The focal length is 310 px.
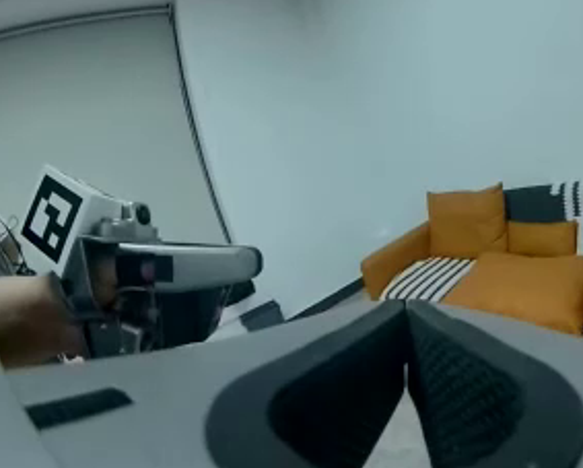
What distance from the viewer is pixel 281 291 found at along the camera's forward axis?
7.735 feet

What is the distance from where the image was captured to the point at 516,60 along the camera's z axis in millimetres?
986

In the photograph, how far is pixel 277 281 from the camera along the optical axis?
7.691ft

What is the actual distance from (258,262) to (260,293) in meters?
2.081

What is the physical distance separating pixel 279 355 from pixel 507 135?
158.5 cm

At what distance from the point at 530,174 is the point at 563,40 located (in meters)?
0.663

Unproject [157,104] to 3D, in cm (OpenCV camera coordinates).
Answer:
(-103.2, -88.2, 222.9)

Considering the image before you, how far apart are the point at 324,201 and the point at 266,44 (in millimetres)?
1330

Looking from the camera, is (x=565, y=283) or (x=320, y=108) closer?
(x=565, y=283)

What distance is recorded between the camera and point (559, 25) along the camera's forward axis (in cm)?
74.0

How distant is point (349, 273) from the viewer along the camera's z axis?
256.2cm

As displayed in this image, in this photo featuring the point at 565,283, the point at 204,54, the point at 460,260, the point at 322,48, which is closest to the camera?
the point at 565,283

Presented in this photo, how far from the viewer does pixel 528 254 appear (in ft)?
3.754

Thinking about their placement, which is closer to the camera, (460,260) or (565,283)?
(565,283)

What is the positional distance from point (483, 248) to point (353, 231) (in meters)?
1.316

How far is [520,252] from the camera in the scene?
1.181 m

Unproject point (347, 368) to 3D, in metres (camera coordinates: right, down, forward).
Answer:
(0.013, 0.035, 0.082)

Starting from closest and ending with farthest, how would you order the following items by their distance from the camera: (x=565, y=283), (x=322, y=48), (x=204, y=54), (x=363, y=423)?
(x=363, y=423) < (x=565, y=283) < (x=204, y=54) < (x=322, y=48)

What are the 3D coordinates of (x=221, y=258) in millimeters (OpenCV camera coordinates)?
(-54, 19, 256)

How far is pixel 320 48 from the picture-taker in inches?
92.74

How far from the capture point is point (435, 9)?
4.080 feet

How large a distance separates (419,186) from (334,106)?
1.071 metres

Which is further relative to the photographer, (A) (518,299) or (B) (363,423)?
(A) (518,299)
